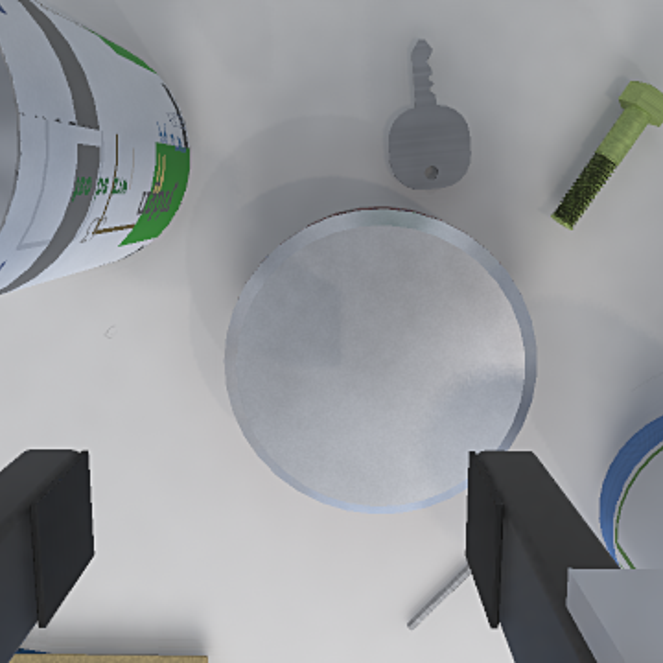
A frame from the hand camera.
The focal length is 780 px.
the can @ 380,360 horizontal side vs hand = right
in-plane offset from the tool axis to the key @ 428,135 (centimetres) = right 3.6, up 6.9
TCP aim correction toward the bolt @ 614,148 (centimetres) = right 8.8, up 6.5
